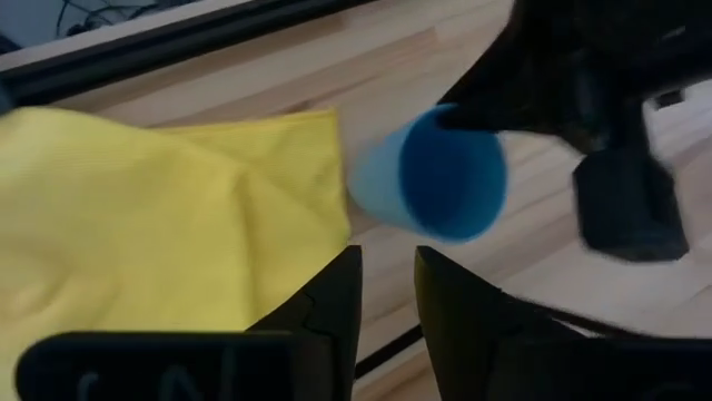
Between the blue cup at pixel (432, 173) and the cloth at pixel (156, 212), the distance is 19.4 centimetres.
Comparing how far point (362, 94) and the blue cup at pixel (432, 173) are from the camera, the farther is point (362, 94).
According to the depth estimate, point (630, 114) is 13.5 centimetres from the camera.
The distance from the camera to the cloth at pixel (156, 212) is 25.3 centimetres.
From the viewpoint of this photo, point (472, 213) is 21.3 centimetres away.
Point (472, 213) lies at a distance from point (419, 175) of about 4.9 centimetres.
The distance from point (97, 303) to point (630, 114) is 31.6 centimetres.
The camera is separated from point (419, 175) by 24.7 centimetres.
